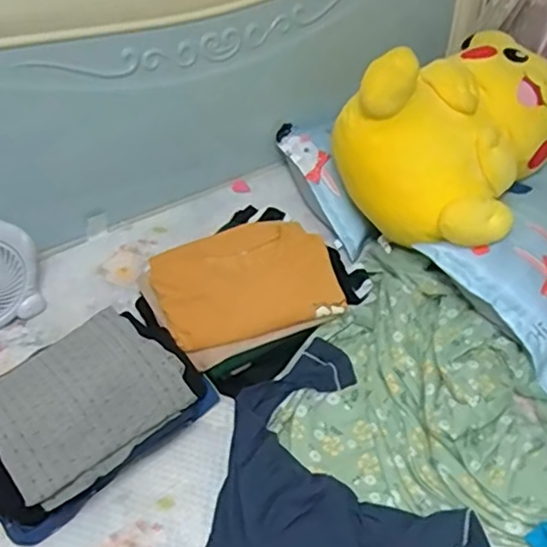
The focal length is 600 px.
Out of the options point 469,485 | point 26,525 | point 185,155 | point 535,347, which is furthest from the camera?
point 185,155

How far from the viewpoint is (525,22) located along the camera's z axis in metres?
1.881

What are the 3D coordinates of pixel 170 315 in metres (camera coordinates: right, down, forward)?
(-0.212, 0.087, 1.228)

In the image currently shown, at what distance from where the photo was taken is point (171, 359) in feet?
3.558

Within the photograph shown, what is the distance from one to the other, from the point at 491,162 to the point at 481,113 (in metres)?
0.115

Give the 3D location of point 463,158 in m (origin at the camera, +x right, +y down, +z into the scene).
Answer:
(0.411, -0.250, 1.337)

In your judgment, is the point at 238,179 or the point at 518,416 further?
the point at 238,179

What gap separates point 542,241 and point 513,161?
22.3cm

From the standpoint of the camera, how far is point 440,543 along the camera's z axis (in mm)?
1027

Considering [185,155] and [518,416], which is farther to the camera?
[185,155]

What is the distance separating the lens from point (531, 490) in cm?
112.0

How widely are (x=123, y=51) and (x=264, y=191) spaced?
0.530 meters

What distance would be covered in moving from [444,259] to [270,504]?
618 millimetres

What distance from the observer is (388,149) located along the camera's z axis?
1.334 m

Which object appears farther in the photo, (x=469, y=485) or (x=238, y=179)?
(x=238, y=179)

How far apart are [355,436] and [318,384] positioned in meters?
0.129

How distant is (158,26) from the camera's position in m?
1.247

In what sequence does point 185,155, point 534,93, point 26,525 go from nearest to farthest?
point 26,525
point 534,93
point 185,155

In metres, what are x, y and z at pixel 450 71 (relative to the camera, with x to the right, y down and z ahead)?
(0.392, -0.448, 1.371)

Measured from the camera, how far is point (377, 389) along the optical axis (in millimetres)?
1250

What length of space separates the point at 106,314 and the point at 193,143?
0.621m

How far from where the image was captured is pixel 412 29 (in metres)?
1.670

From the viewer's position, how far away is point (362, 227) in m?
1.522
